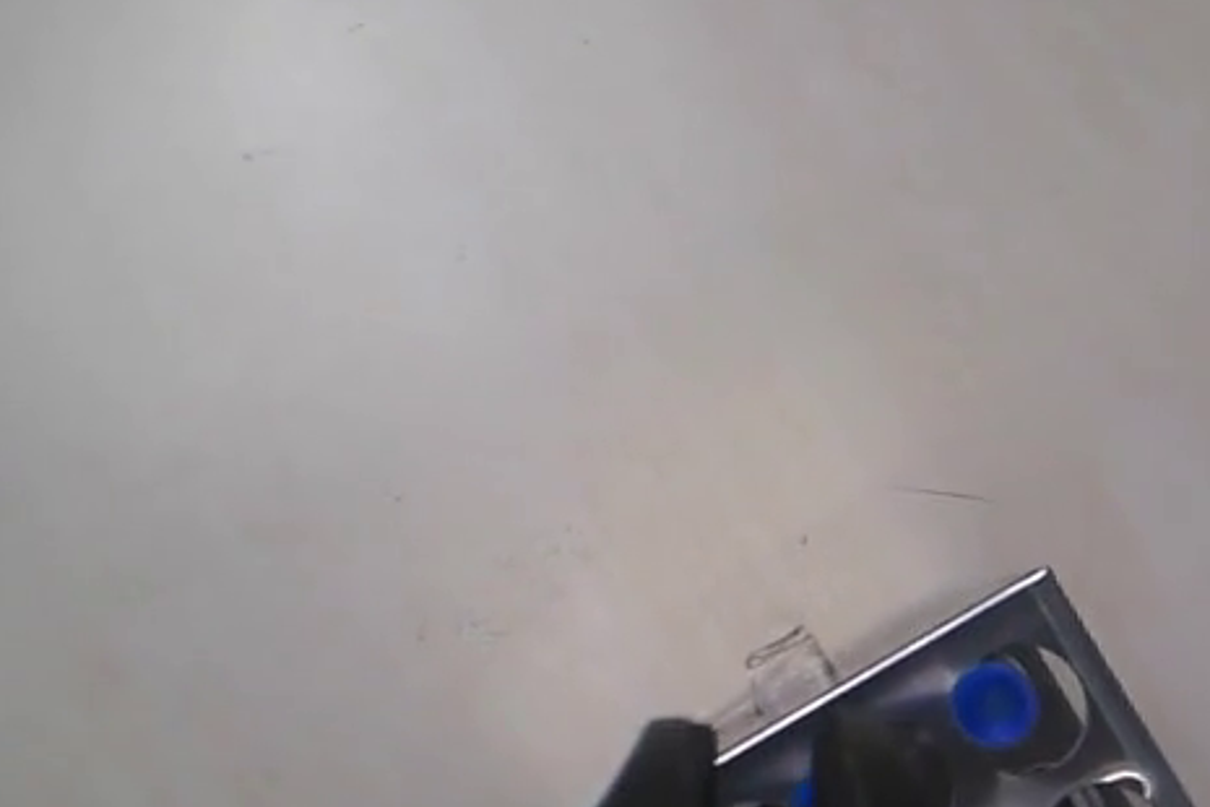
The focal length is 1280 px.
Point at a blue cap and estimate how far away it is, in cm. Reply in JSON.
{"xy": [992, 698], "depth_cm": 18.2}
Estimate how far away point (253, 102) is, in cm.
32.8
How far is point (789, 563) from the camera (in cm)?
30.8
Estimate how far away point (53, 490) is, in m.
0.308
